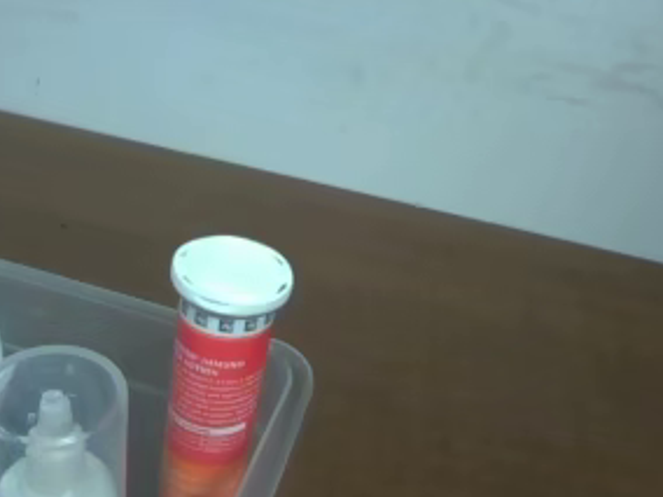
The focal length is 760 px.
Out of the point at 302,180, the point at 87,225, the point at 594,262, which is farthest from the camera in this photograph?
the point at 302,180

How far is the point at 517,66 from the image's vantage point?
58.8 cm

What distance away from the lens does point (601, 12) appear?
1.848 feet

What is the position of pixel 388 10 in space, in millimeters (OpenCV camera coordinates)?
(44, -183, 584)

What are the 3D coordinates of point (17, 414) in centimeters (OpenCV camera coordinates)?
(-6.7, 3.5, 16.0)

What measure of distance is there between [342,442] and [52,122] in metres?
0.441

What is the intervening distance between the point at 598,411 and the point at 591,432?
0.074 feet

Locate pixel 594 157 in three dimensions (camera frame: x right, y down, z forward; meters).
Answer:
(0.212, -0.074, 0.611)

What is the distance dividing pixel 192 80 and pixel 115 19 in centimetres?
7.8

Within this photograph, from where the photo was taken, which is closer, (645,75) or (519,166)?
(645,75)

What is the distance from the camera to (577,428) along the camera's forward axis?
414mm

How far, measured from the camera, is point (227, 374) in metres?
0.221

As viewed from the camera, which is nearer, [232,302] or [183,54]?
[232,302]

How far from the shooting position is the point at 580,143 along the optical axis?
0.608 m

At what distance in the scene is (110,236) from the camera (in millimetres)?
512

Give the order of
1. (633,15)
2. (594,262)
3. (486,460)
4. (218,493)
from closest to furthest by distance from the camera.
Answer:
(218,493)
(486,460)
(633,15)
(594,262)

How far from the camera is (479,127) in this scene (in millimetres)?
613

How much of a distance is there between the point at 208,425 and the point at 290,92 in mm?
434

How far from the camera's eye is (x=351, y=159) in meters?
0.641

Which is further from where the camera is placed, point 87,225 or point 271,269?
point 87,225

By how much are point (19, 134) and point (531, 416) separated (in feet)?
1.546

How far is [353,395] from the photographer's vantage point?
405mm

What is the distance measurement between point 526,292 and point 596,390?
109 mm
